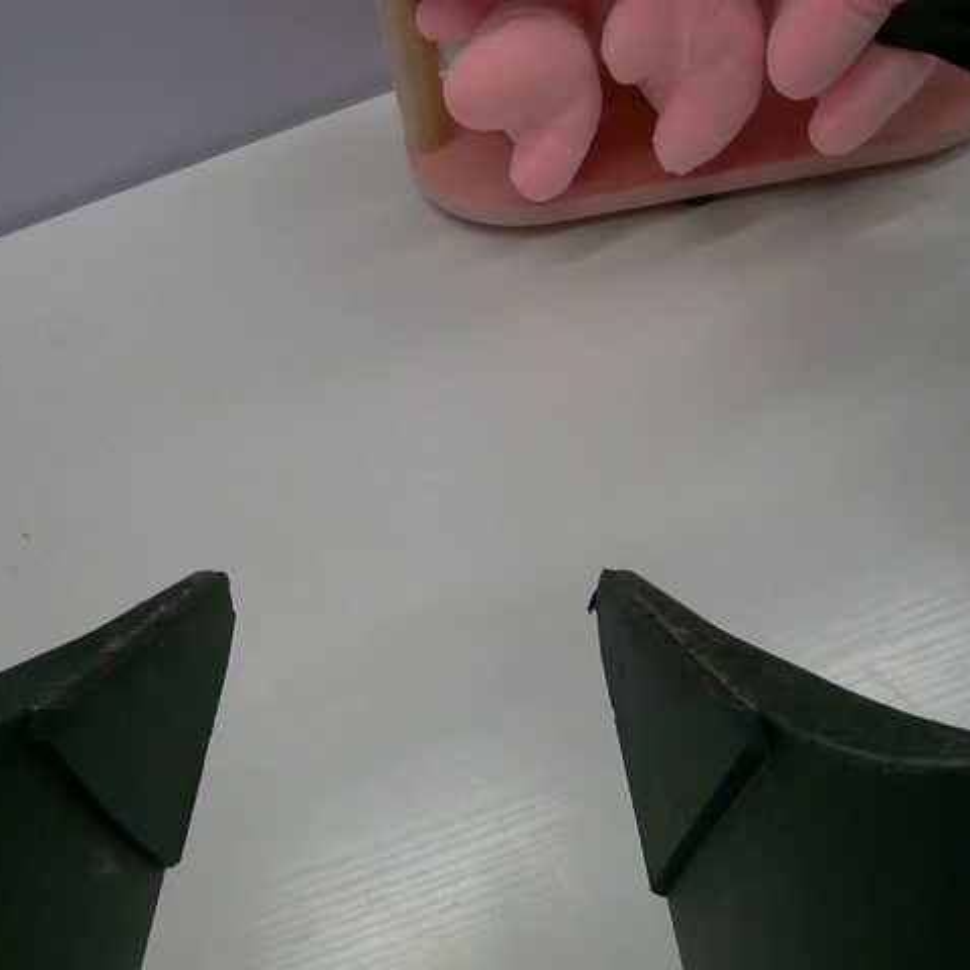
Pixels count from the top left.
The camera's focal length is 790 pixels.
How far left or right of the fingertips is the wooden post?
left by 1.1 cm

How far should the end effector advance along its axis to be level with the wooden post?
41.8 cm

